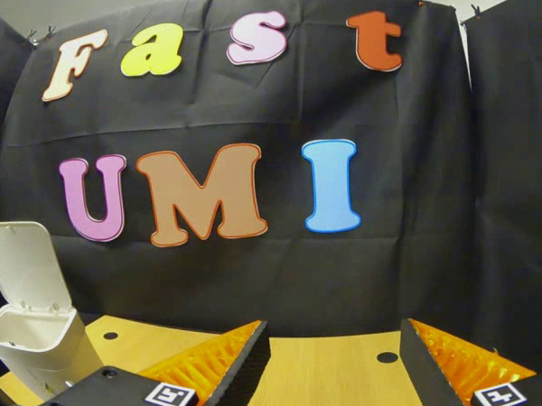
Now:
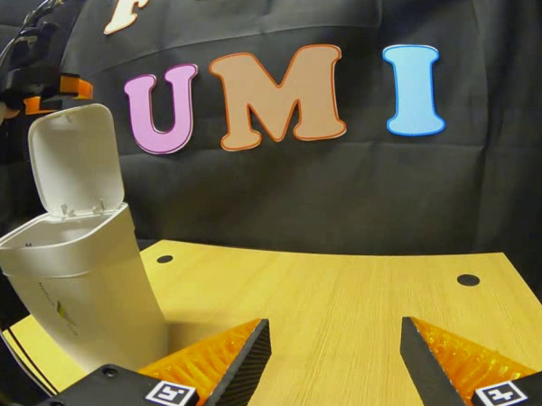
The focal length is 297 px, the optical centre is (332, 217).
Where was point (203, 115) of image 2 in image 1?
[133, 210]
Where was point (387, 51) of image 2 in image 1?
[306, 148]
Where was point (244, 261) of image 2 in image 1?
[181, 348]
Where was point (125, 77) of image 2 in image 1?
[60, 156]
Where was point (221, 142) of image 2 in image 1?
[151, 238]
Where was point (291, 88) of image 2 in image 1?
[213, 189]
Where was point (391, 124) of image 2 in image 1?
[309, 222]
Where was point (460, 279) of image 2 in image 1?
[380, 356]
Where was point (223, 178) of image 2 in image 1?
[156, 268]
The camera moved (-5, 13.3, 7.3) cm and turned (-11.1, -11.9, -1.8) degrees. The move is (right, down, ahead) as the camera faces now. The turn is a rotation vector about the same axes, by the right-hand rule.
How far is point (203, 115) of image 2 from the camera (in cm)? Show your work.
Match in image 1: (133, 210)
Lens distortion: too large to triangulate
Depth by eye ≈ 74.3 cm
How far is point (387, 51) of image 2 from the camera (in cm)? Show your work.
Match in image 1: (306, 148)
Lens distortion: too large to triangulate
Depth by eye ≈ 67.1 cm
